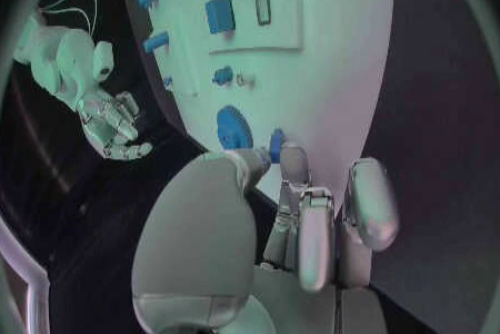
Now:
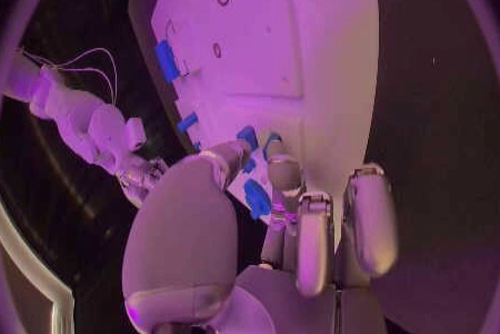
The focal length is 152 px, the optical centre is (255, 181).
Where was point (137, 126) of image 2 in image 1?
[105, 51]
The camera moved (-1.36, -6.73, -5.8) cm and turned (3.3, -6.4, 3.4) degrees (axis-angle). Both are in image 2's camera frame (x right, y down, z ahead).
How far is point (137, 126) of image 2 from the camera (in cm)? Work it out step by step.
Match in image 1: (105, 51)
Lens distortion: too large to triangulate
Depth: about 24.7 cm
